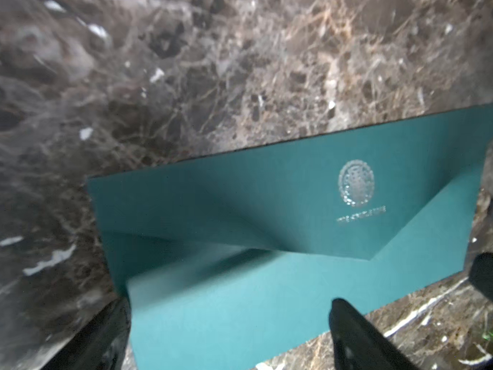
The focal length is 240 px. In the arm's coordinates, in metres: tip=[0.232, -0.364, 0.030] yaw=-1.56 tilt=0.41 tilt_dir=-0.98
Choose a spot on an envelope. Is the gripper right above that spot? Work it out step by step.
Envelope: at (276, 194)
Going straight down, the gripper lands at: (212, 284)
Offset right in the picture ≈ 0.029 m
Offset up in the picture ≈ 0.037 m
Picture right, in the arm's axes = (cos(yaw), sin(yaw)) = (cos(-1.56), sin(-1.56)) = (0.011, -1.000)
Picture up, in the arm's axes = (-sin(yaw), cos(yaw)) = (1.000, 0.011)
Move = offset right × picture right + offset up × picture up = 0.029 × (0.011, -1.000) + 0.037 × (1.000, 0.011) = (0.037, -0.029) m
Goal = tip + move = (0.232, -0.364) + (0.037, -0.029) = (0.269, -0.393) m
Distance to move = √(0.037² + (-0.029)²) = 0.047 m
Lined up (within 0.02 m)? 0.047 ≥ 0.02, so no
